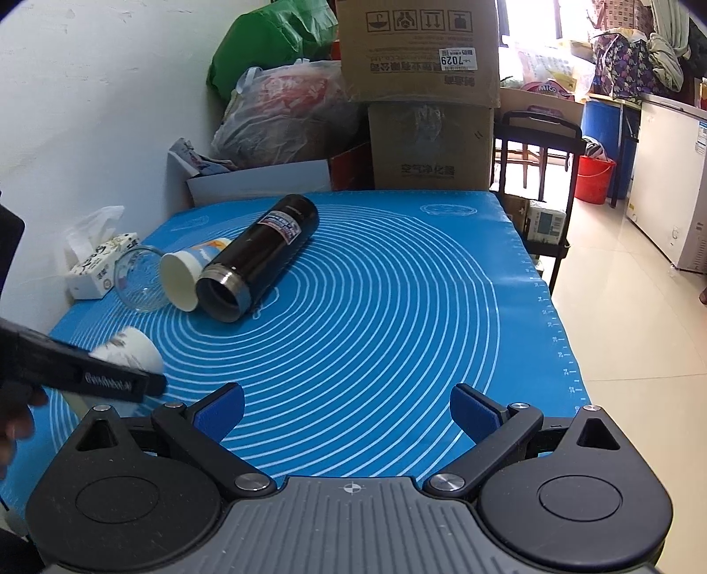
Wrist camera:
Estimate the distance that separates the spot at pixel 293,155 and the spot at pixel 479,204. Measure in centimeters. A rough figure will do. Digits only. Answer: 38
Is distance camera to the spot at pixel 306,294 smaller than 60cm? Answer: yes
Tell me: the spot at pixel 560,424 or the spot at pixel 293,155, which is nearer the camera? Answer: spot at pixel 560,424
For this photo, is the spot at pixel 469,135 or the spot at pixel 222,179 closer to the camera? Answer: spot at pixel 469,135
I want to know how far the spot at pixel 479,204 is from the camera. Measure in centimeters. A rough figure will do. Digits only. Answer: 52
